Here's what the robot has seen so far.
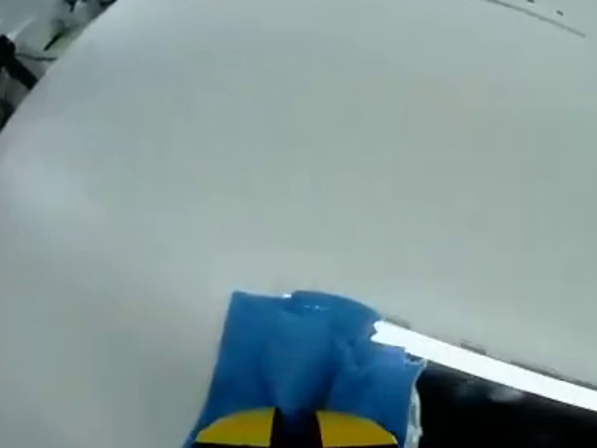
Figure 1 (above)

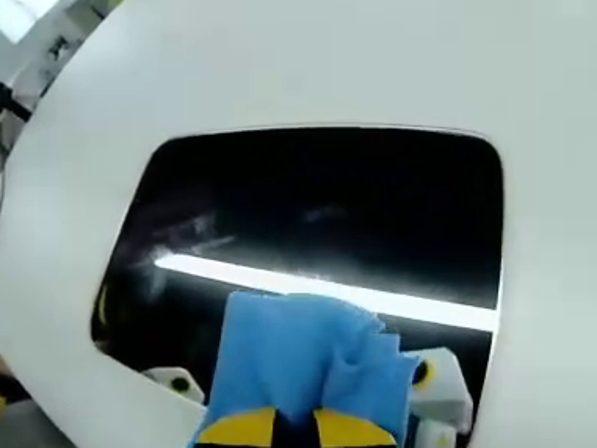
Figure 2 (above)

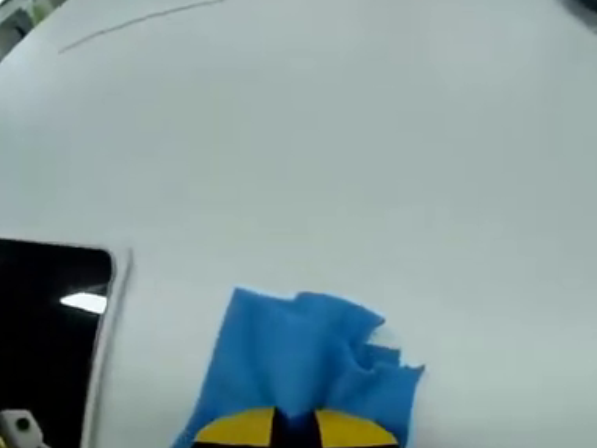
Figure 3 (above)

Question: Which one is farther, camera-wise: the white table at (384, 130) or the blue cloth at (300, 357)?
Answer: the white table

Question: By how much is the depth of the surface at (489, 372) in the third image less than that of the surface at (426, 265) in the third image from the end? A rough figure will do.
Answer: 0.03 m

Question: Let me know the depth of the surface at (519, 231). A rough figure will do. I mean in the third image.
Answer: 0.15 m

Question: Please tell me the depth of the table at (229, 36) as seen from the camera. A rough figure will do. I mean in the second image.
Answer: 0.29 m

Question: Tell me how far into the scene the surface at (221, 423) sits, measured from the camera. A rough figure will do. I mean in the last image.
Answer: 0.09 m

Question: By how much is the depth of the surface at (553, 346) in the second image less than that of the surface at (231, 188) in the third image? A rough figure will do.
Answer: 0.07 m

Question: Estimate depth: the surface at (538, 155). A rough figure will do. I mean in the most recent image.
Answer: 0.17 m

